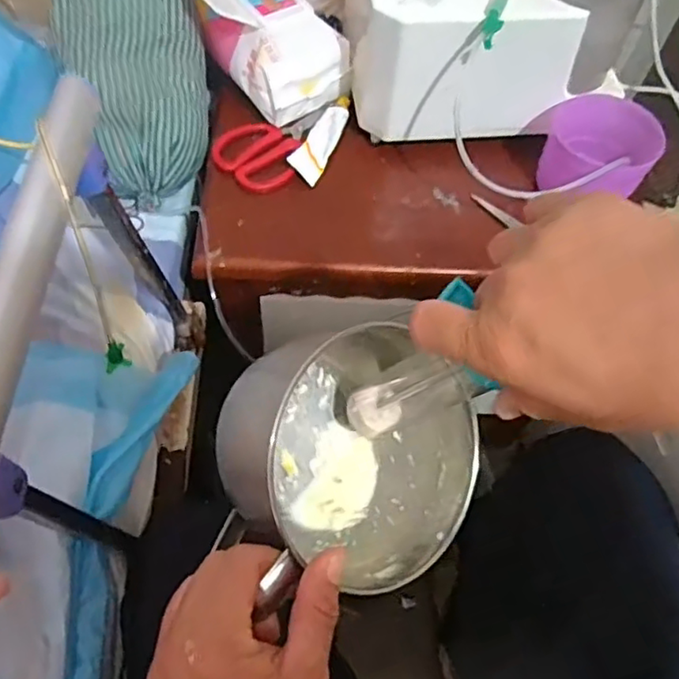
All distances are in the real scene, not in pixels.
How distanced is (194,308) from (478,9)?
16.76 inches

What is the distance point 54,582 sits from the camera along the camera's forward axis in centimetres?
43.6

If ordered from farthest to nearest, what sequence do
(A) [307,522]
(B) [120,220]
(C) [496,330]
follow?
1. (B) [120,220]
2. (A) [307,522]
3. (C) [496,330]

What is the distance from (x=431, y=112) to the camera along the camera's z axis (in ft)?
2.07

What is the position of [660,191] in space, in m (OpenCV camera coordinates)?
(0.584, -0.269, 1.142)

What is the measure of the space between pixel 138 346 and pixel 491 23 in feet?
1.45

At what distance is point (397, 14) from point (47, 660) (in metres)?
0.57

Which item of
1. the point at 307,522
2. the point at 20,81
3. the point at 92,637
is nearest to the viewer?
the point at 307,522

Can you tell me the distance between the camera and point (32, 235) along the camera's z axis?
0.39 metres

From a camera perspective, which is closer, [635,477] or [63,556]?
[63,556]

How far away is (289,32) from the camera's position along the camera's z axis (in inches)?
25.07

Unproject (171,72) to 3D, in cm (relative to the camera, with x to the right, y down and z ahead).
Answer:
(-17.8, -28.4, 65.7)

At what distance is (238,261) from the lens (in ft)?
2.01

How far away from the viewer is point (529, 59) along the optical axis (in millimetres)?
615

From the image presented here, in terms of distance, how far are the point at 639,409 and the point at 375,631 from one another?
2.495ft

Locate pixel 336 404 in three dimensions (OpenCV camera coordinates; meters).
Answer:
(-0.002, 0.045, 0.440)

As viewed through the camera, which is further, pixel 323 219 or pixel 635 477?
pixel 323 219

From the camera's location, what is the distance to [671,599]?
19.42 inches

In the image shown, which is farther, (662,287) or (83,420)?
(83,420)

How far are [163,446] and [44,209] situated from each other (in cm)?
31.6

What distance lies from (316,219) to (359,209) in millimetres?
49

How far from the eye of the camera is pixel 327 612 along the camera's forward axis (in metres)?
0.30

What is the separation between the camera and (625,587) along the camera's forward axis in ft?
1.65
